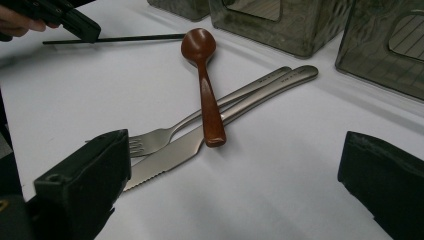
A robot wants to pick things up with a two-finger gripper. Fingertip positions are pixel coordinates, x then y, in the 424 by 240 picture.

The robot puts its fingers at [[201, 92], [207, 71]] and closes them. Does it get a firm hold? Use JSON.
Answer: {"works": false, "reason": "too_narrow"}

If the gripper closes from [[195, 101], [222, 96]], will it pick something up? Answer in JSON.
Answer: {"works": true}

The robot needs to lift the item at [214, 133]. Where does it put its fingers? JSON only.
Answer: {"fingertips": [[189, 88], [223, 83]]}

